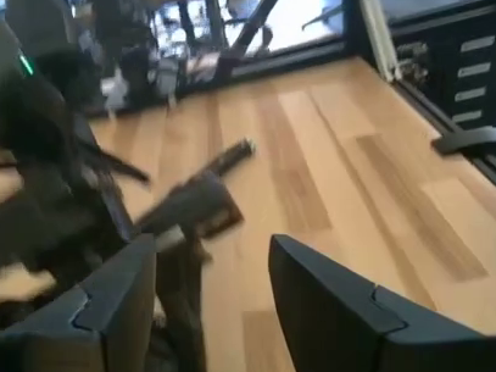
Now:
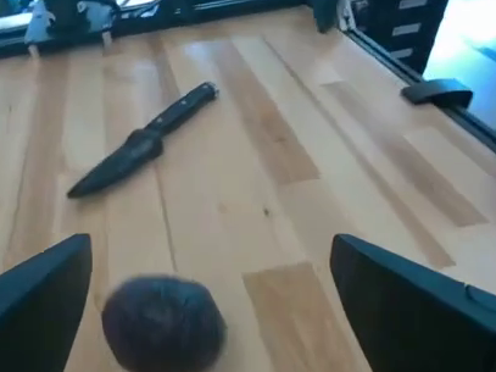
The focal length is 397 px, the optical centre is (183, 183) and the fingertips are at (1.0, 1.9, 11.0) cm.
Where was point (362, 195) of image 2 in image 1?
[367, 245]
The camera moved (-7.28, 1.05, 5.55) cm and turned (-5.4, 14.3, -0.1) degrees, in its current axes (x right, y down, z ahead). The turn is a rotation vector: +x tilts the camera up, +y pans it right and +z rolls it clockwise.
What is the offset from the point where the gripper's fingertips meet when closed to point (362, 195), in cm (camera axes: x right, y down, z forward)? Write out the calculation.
Match in image 1: (367, 245)
Lens distortion: small
Corrected for the turn = (367, 245) rotated by (5.4, -14.3, 0.1) degrees = (256, 204)
Shift in x = 256 − 362 = -106 px
Pixels from centre = 256 − 183 = 73 px
Depth = (focal length × move right − pixels from centre × move ahead) / shift = (397 × (-7.28) − 73 × 5.55) / (-106) = (-2890.16 − 405.15) / (-106) = -3295.31 / (-106) = 31.1 cm
Right of the camera ≈ 14.2 cm
Down from the camera ≈ 1.0 cm
Offset = (right, down, depth) − fingertips = (14.2, 1.0, 31.1) − (1.0, 1.9, 11.0) = (13.2, -0.9, 20.1) cm
Would the fingertips close on that exact spot? no
